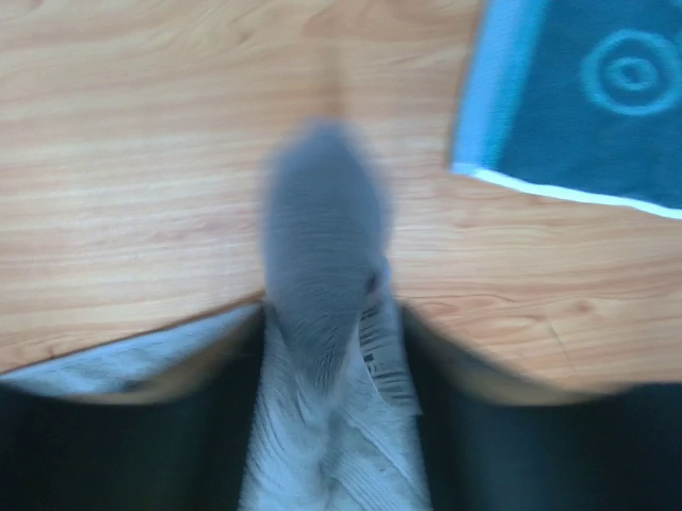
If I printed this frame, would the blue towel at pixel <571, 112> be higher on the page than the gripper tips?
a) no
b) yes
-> b)
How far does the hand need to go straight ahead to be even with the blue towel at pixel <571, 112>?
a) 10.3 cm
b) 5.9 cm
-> a)
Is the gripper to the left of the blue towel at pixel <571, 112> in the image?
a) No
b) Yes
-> b)
